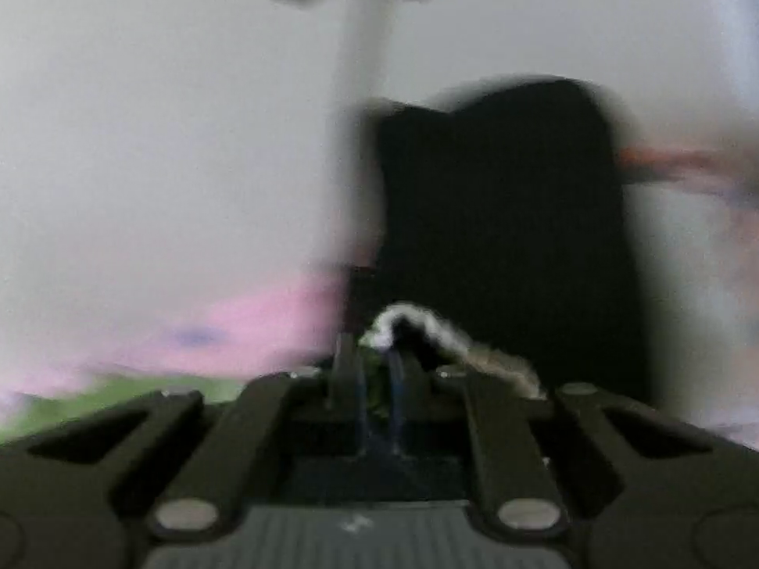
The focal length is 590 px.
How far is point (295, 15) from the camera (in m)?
0.397
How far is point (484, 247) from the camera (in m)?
0.270
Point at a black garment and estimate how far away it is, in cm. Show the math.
Position in the image: (505, 236)
Edges: (383, 221), (630, 242)
Span in the image = sqrt((630 - 383)^2 + (242 - 221)^2) = 248 px
Real span: about 12.3 cm
Depth = focal length * real span / span in the image = 590 * 12.3 / 248 = 29.3 cm
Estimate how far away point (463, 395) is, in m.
0.090
